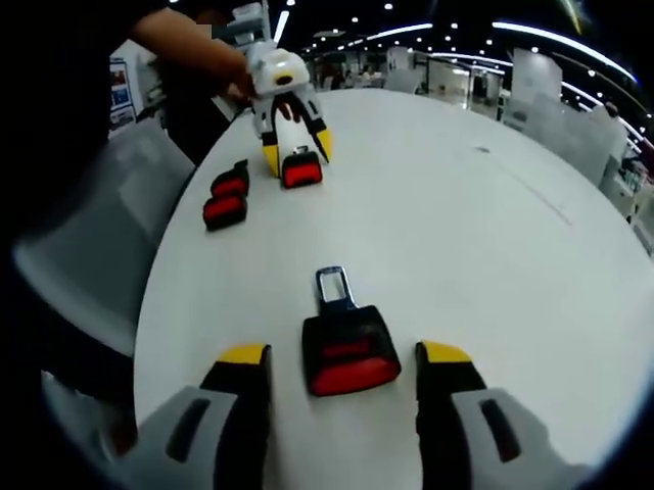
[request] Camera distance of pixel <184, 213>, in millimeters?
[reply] 262 mm
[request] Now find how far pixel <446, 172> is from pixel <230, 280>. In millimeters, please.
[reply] 312 mm
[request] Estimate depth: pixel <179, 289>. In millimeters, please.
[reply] 165 mm
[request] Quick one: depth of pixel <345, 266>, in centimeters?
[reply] 17 cm
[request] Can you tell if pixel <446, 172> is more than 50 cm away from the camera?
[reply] no
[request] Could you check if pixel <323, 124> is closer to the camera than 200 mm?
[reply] no
